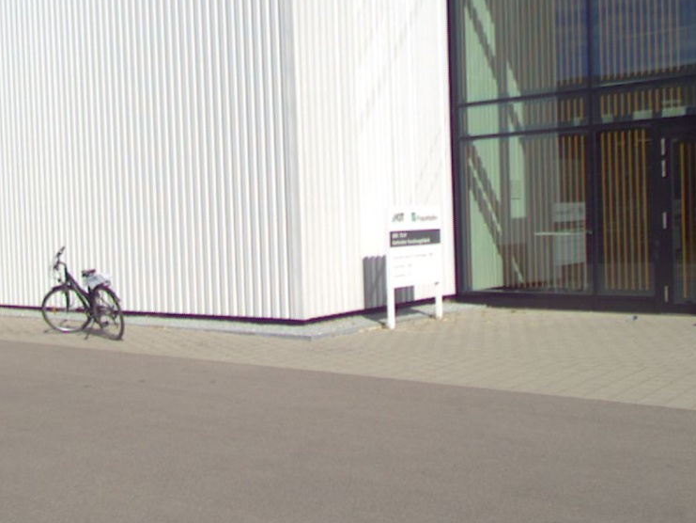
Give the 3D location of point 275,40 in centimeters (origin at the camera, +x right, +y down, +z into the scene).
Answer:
(-92, -271, 1179)

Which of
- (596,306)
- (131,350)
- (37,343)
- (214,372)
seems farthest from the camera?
(596,306)

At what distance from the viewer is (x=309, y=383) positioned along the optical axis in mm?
8328

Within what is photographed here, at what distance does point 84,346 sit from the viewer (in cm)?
1093

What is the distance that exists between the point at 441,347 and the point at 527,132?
7.90 meters

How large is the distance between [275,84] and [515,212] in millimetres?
6146

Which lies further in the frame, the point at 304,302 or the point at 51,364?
the point at 304,302

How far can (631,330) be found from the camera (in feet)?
36.3

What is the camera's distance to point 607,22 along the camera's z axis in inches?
526

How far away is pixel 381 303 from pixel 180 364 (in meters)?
4.31

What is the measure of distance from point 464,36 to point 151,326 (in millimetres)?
6718

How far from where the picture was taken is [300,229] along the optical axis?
11.7 m

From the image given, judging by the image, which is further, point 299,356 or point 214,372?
point 299,356

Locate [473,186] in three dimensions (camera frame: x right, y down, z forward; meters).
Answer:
(1.95, -1.16, 15.37)

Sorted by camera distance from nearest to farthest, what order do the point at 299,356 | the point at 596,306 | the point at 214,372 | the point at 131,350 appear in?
the point at 214,372 → the point at 299,356 → the point at 131,350 → the point at 596,306

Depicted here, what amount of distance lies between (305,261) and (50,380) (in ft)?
12.8

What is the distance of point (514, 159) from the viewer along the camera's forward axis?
54.1 feet

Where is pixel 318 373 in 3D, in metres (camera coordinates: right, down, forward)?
(-0.29, 1.00, 8.70)

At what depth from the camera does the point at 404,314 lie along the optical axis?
42.6ft

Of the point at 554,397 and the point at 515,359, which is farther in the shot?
the point at 515,359

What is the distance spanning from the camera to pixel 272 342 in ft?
35.5

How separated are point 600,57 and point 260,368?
716 cm

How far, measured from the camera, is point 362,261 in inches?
505
